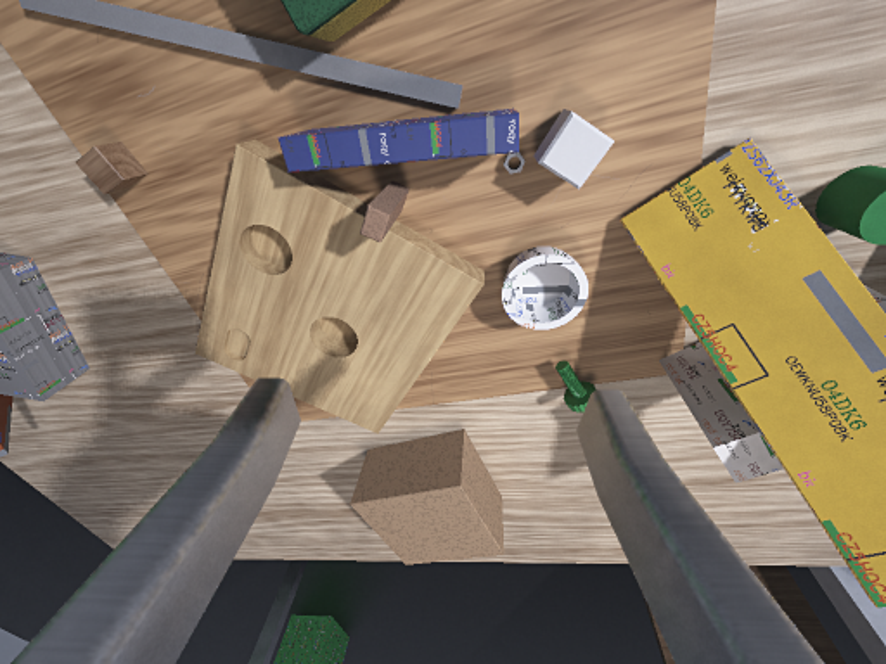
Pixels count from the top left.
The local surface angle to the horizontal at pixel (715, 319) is 35 deg.
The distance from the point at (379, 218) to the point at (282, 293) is 10.4 centimeters.
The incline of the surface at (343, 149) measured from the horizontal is 0 deg.
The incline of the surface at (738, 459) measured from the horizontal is 0 deg.
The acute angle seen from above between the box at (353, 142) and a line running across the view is 5 deg.
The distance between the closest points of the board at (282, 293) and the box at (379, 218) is 0.5 centimeters.
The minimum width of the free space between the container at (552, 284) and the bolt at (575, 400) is 3.9 centimeters.
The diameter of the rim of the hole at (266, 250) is 3.2 centimeters.
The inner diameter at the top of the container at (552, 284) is 4.0 centimeters.
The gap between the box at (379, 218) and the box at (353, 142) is 1.4 centimeters.
